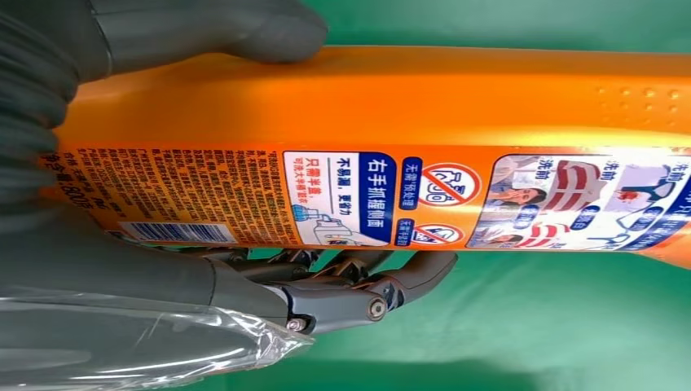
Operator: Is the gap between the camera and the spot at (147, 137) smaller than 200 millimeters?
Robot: Yes
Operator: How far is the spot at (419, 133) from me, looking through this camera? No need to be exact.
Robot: 92 millimeters
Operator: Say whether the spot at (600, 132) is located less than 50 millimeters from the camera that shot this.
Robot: No
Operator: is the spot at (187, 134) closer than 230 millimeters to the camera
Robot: Yes
